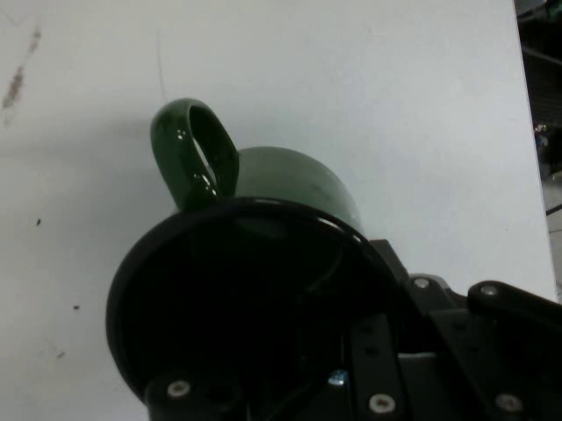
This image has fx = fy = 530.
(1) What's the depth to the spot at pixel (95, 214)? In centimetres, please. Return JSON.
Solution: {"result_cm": 27.0}
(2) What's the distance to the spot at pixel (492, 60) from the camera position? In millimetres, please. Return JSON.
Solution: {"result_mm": 261}
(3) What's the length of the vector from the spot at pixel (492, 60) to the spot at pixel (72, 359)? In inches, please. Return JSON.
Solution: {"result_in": 10.3}
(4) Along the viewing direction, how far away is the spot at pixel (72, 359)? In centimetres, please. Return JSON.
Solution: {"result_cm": 28.2}
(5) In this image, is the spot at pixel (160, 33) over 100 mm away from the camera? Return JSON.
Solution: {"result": true}
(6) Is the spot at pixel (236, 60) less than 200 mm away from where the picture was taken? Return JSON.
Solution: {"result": false}
